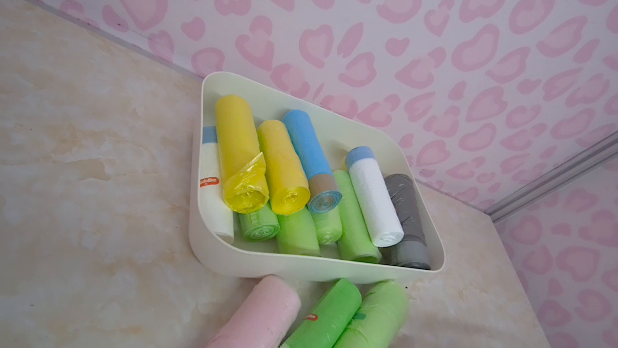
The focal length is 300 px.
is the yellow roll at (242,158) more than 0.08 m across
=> no
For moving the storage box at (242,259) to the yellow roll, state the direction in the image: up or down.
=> up
